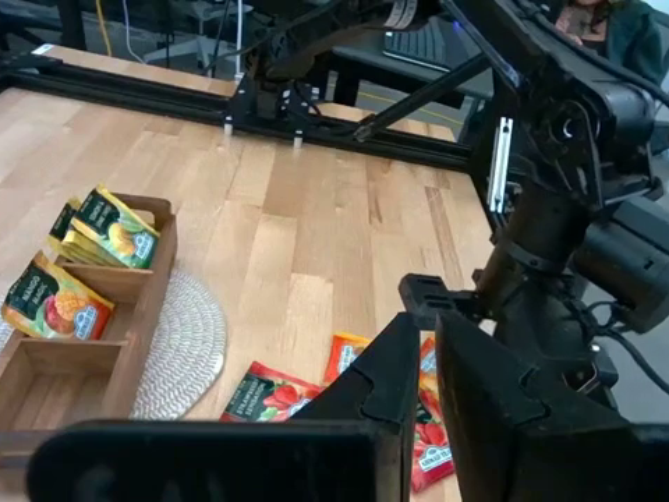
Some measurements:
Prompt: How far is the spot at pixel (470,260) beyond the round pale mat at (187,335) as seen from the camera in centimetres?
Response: 17.4

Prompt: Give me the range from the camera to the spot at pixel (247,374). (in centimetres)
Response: 39.8

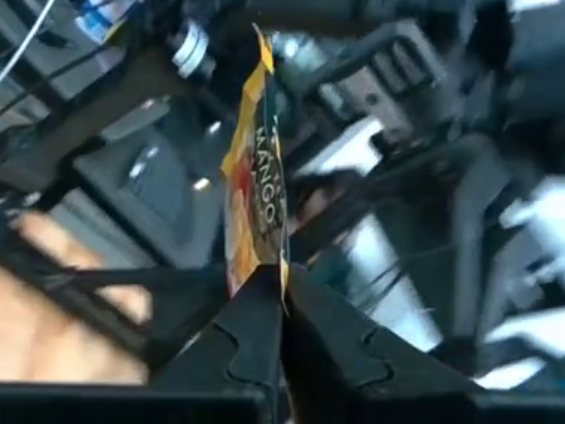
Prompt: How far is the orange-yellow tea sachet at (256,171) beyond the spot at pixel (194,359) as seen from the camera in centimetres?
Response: 5.2

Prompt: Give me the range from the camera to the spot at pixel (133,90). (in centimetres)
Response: 48.1

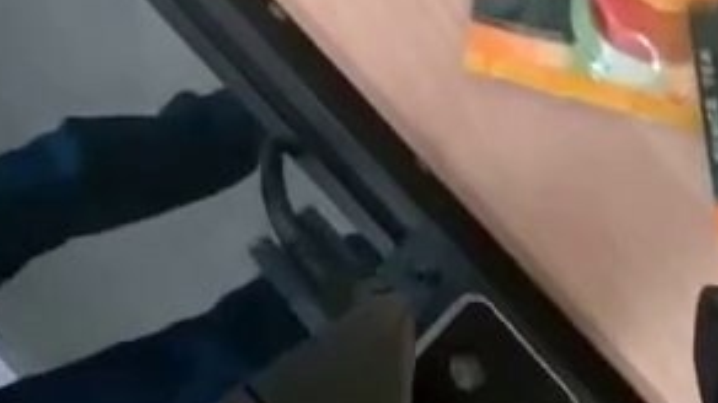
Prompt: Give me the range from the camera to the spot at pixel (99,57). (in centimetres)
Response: 143.1

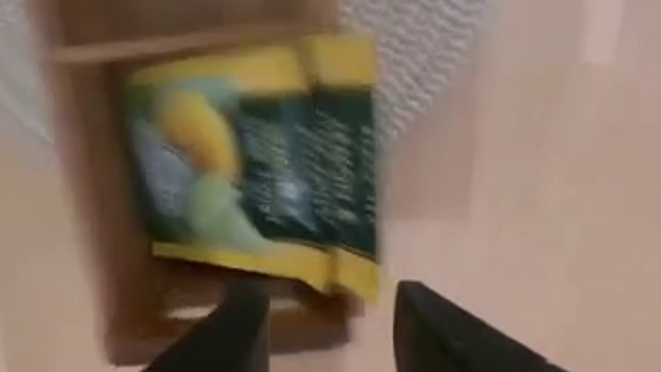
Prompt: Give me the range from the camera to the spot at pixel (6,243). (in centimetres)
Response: 22.9

